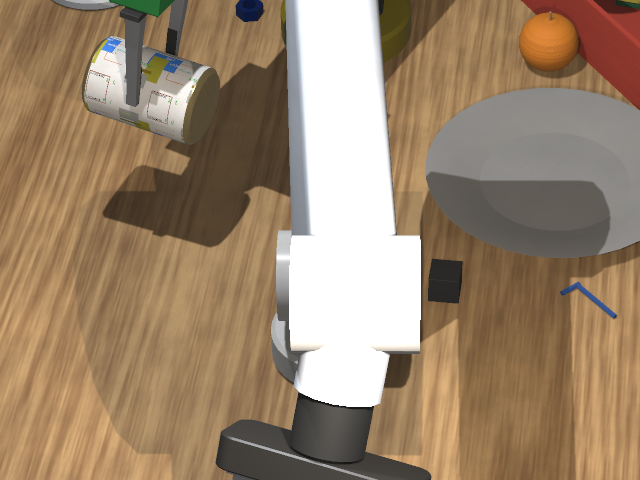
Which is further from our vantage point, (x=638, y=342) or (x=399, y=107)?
(x=399, y=107)

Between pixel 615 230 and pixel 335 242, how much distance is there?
2.382ft

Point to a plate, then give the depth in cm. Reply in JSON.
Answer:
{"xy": [541, 172], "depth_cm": 235.4}

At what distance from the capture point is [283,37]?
2.514 meters

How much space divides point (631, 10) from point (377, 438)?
67.2cm

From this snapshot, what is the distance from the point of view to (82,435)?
6.933ft

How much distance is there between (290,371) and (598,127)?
1.504ft

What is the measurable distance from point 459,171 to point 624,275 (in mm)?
206

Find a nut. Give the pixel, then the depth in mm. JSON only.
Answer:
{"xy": [249, 10], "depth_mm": 2543}

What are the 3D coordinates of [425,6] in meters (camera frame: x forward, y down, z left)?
(2.564, -0.251, -0.113)

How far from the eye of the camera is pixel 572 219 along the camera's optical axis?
2.302 m

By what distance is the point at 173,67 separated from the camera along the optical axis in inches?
85.79

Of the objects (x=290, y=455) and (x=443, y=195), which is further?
(x=443, y=195)

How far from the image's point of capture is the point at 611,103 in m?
2.409

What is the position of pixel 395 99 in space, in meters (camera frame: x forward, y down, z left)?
(2.449, -0.144, -0.077)

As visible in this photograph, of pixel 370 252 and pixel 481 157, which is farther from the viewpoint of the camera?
pixel 481 157

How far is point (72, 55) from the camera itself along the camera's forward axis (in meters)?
2.515

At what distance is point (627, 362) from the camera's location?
2.164m

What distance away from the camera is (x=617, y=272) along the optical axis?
2251 millimetres
